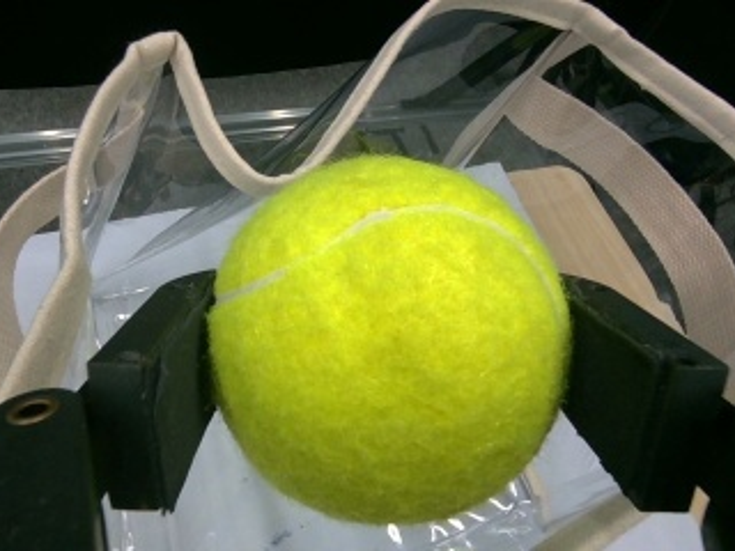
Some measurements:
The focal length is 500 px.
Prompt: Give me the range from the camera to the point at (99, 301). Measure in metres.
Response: 0.309 meters.

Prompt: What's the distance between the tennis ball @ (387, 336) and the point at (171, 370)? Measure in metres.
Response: 0.032 meters.

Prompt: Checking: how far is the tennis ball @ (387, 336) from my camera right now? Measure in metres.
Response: 0.071 meters.

